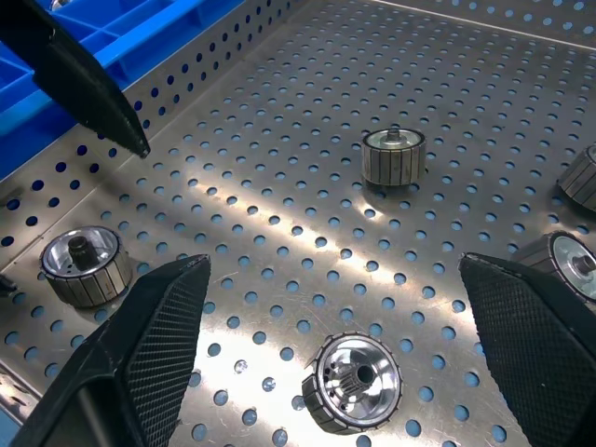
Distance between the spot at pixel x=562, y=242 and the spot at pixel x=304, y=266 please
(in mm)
Roughly 133 mm
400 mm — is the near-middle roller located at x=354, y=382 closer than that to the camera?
Yes
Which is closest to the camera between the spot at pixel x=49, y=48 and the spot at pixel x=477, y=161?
The spot at pixel x=49, y=48
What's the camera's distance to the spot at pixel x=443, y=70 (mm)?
Roughly 316 mm
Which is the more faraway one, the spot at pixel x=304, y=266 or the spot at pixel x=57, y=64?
The spot at pixel x=304, y=266
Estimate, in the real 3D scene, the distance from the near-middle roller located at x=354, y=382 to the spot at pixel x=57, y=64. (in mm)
Roughly 180 mm
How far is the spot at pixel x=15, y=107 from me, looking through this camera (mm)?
Roughly 196 mm
